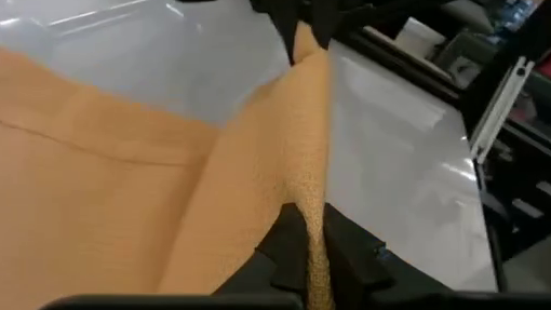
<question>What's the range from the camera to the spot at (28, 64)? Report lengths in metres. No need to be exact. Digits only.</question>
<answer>0.23</answer>
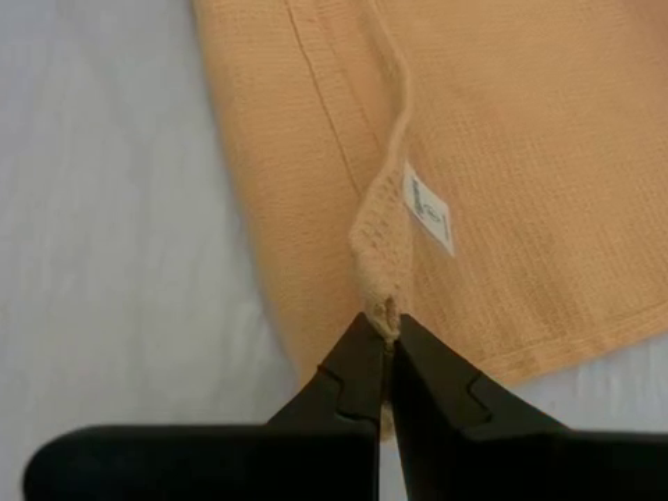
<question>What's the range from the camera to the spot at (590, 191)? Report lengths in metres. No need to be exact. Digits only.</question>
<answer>0.19</answer>
